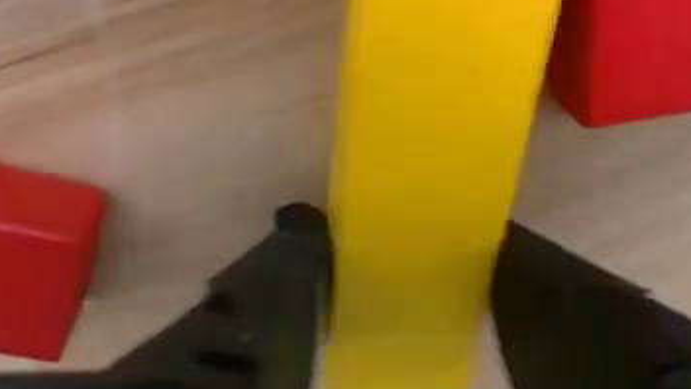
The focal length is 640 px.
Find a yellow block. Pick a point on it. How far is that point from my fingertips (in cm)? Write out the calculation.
Where the fingertips would meet: pixel (405, 252), depth ~ 11.0 cm
Yellow block: pixel (425, 154), depth ~ 7.8 cm
Ahead = object depth - fingertip depth = 7.8 - 11.0 = -3.2 cm
Right of the fingertips ~ -0.1 cm
Down from the fingertips ~ -1.7 cm
Distance = sqrt(ahead**2 + right**2 + down**2) = sqrt((-3.2)**2 + (-0.1)**2 + (-1.7)**2) = 3.6 cm
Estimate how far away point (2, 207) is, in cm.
7.7
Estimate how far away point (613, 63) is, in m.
0.07
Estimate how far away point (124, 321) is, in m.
0.10
